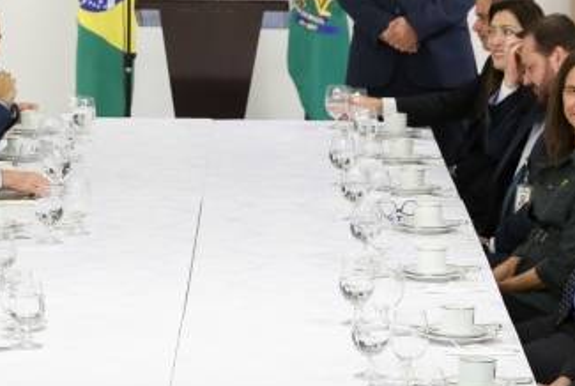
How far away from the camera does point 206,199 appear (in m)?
6.17

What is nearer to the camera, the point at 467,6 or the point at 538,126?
the point at 538,126

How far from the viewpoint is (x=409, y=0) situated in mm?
8711

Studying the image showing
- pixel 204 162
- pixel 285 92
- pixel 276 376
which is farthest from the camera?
pixel 285 92

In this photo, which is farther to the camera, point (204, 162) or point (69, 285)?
point (204, 162)

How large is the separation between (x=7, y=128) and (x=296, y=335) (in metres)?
3.66

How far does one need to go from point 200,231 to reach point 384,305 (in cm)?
154

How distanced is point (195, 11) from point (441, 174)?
259 centimetres

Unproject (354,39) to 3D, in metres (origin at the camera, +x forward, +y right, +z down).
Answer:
(8.93, 0.30, -0.68)

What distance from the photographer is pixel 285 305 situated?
4.62 m

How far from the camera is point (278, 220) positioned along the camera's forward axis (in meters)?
5.76

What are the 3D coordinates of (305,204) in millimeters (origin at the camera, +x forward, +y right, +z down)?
(6033, 53, 34)

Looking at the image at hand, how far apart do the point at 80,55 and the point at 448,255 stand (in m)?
5.30

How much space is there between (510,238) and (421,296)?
1688mm

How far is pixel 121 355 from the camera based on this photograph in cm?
410

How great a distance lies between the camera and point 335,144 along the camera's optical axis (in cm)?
647

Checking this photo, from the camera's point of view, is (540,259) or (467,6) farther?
(467,6)

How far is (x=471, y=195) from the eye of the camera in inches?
296

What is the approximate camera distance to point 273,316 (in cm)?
450

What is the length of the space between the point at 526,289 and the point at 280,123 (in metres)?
2.33

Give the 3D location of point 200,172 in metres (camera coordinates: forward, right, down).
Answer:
(6.75, -0.29, -0.07)

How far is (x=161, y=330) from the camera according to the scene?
433 centimetres

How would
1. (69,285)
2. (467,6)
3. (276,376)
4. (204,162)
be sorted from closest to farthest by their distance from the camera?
(276,376) < (69,285) < (204,162) < (467,6)
